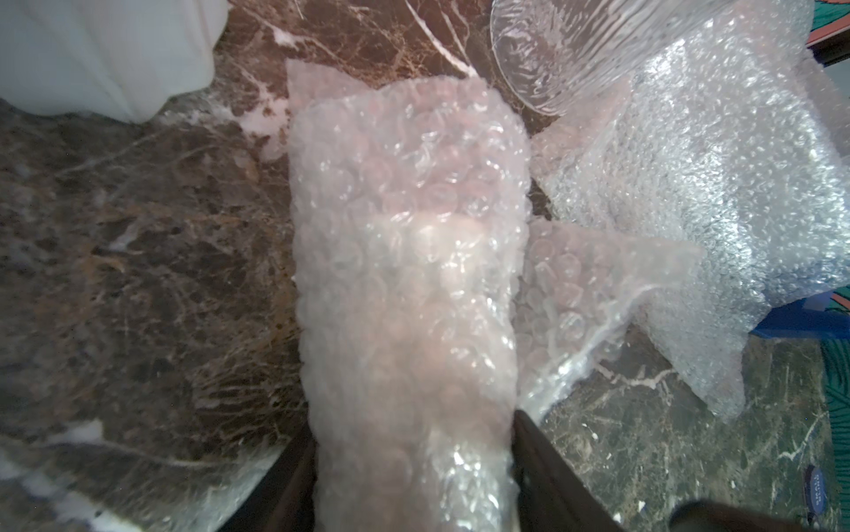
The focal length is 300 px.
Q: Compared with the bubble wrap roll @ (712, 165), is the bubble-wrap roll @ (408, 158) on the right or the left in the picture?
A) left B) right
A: A
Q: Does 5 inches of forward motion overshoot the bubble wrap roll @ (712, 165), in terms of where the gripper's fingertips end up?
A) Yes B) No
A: B
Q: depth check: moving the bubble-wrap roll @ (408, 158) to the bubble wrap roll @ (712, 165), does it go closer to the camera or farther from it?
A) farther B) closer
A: A
